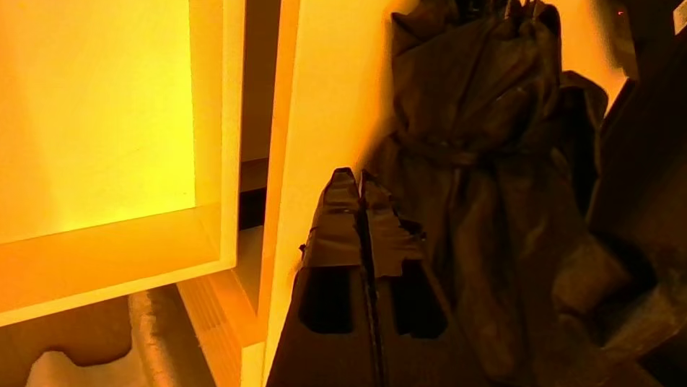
Could you check if the surface at (517, 66) is closer to the camera than 9 centimetres? (yes/no)
=> no
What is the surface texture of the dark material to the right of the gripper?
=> It is wrinkled and gathered into folds.
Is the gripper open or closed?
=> Closed, or very nearly so.
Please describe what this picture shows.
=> Under a strong orange-yellow light, a dark two-fingered gripper is positioned before a gathered, dark, wrinkled piece of material, with an open, drawer-like pale structure to the left.
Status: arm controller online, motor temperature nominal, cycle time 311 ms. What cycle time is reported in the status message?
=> 311 ms
Determine whether the surface at (215, 226) is positioned farther from the camera than the point at (485, 133). (yes/no)
=> yes
